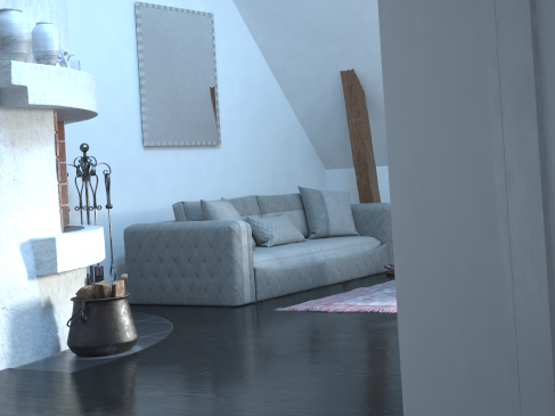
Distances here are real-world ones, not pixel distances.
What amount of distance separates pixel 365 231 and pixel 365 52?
1633 millimetres

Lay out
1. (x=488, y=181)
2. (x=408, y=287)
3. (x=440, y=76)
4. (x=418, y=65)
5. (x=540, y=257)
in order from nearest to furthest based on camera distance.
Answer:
(x=540, y=257), (x=488, y=181), (x=440, y=76), (x=418, y=65), (x=408, y=287)

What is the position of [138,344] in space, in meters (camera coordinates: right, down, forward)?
(-0.79, 0.78, 5.90)

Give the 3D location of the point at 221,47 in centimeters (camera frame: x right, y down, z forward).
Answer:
(-51, -147, 924)

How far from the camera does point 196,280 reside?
7436 millimetres

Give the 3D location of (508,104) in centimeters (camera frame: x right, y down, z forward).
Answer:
(33, -15, 144)

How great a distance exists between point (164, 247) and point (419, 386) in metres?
5.65

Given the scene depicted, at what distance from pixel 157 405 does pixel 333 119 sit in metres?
6.06

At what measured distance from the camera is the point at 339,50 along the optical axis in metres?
9.28

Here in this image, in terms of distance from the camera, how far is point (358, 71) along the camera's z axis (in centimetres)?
935

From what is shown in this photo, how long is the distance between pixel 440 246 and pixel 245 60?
7826 millimetres

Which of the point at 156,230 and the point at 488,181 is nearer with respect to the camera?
the point at 488,181

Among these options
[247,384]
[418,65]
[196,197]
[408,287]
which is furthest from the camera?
[196,197]

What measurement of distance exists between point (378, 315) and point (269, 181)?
11.9 ft

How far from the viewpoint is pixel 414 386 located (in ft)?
6.90

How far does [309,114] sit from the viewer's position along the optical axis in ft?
33.0

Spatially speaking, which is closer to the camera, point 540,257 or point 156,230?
point 540,257

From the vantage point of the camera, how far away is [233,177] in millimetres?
9315

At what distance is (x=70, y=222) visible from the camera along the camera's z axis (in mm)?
7741

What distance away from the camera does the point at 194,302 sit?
7.47m

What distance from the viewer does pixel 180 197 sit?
8.73 m

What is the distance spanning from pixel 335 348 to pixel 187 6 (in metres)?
4.53

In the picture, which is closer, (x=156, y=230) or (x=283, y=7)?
(x=156, y=230)
